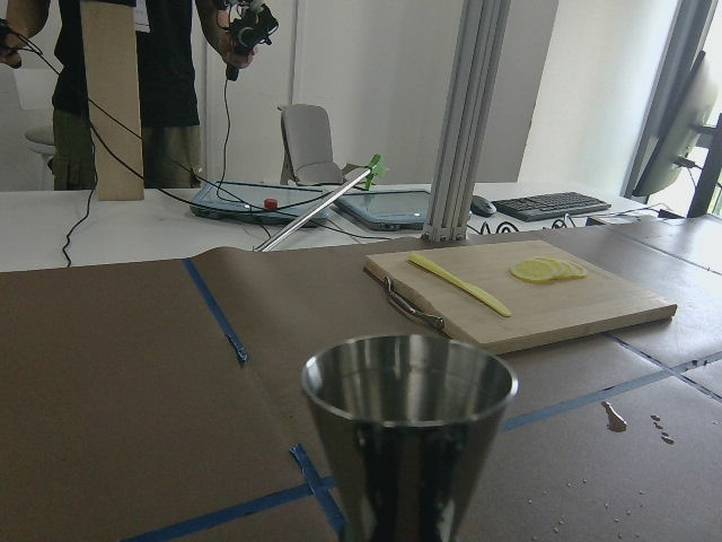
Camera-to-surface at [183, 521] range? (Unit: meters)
Roughly 0.311 meters.

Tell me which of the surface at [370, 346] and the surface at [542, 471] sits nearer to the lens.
That's the surface at [370, 346].

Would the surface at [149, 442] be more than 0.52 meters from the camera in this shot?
No

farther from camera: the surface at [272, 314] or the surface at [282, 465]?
My answer is the surface at [272, 314].

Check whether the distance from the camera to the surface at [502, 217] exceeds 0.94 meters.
Yes

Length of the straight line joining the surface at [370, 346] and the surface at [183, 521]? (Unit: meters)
Best guess: 0.187 meters.

